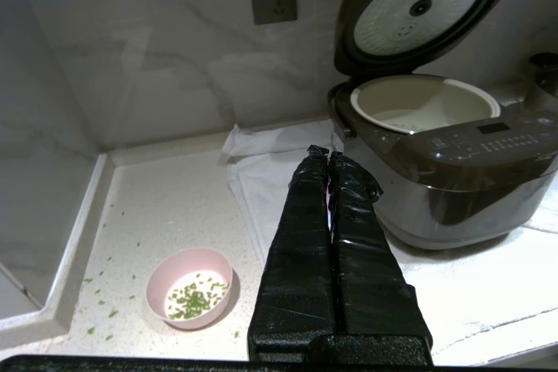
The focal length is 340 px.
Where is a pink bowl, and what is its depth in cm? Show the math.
Position in the image: (191, 260)
Opposite edges: (189, 249), (189, 329)
Size in the image = 329 − 249 = 80 px
Physical size ≈ 11.9 cm
Distance from the camera = focal length × physical size / size in the image = 340 × 11.9 / 80 = 50.6 cm
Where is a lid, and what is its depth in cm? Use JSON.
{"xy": [396, 34], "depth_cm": 56.0}
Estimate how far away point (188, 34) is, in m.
0.67
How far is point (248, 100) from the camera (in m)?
0.78
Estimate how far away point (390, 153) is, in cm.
45.0
